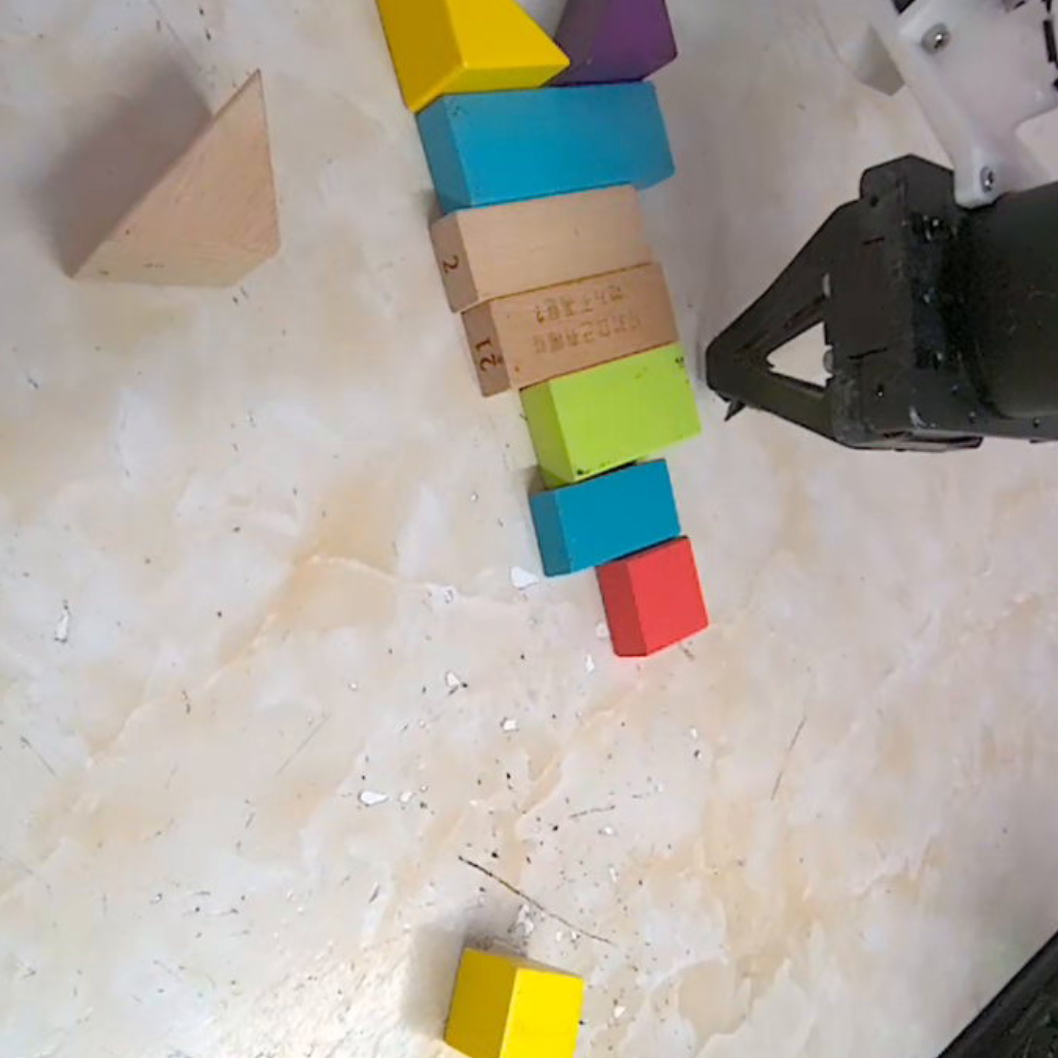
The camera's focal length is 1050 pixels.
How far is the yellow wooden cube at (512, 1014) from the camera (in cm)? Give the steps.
True span ≈ 3.4 cm
Opposite edges: (453, 1002), (577, 1027)
Apparent span = √((577 - 453)² + (1027 - 1002)²) = 126 px
Distance = focal length × true span / apparent span = 1050 × 3.4 / 126 = 28.3 cm
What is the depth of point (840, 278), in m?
0.294
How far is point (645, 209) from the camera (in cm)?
36.2
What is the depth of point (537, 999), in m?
0.281
